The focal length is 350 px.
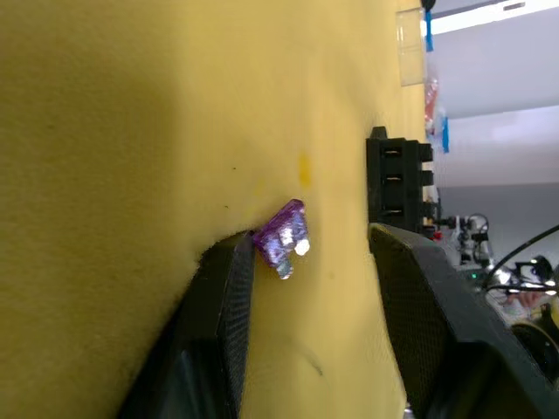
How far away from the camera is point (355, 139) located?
0.190 m

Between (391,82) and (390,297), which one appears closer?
(390,297)

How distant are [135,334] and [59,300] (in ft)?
0.050

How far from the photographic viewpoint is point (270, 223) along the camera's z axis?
0.332ft

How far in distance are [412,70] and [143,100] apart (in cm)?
31.5

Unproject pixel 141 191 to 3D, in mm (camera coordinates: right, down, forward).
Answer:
(-26, -2, 66)

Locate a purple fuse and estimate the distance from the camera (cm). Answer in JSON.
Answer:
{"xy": [285, 239], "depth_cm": 10.1}

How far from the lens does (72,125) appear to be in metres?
0.056

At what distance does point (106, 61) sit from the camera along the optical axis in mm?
60

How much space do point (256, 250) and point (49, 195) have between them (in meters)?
0.055

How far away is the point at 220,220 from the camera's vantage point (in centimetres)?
8.5

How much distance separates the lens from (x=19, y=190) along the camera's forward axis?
0.050 m

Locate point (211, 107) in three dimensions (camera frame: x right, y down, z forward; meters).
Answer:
(-0.016, -0.023, 0.083)

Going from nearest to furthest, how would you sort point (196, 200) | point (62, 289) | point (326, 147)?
point (62, 289) < point (196, 200) < point (326, 147)

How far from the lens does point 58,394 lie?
53 millimetres

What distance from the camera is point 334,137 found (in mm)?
157

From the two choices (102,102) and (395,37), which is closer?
(102,102)

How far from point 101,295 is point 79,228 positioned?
0.012 meters
